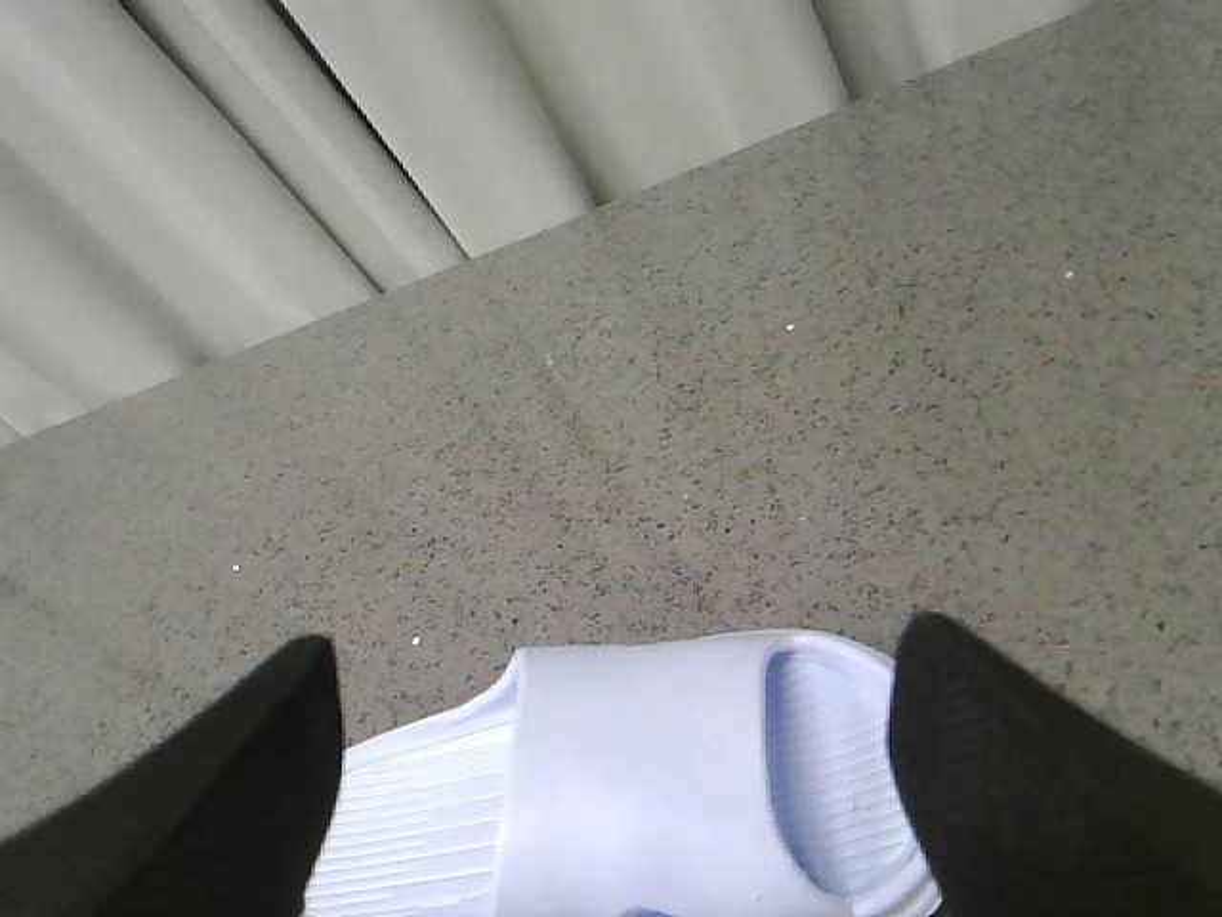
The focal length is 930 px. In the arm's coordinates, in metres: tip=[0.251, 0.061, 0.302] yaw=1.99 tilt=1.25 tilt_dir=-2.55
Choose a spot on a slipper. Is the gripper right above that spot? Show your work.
Slipper: at (694, 778)
Where the gripper would land: below the picture
Error right in the picture ≈ -0.047 m
Error up in the picture ≈ 0.066 m
Picture right, in the arm's axes = (cos(yaw), sin(yaw)) = (cos(1.99), sin(1.99)) = (-0.407, 0.913)
Picture up, in the arm's axes = (-sin(yaw), cos(yaw)) = (-0.913, -0.407)
Move = error right × picture right + error up × picture up = -0.047 × (-0.407, 0.913) + 0.066 × (-0.913, -0.407) = (-0.041, -0.070) m
Target = tip + move = (0.251, 0.061) + (-0.041, -0.070) = (0.210, -0.009) m
Distance to move = √((-0.041)² + (-0.070)²) = 0.081 m
Lined up (within 0.02 m)? 0.081 ≥ 0.02, so no
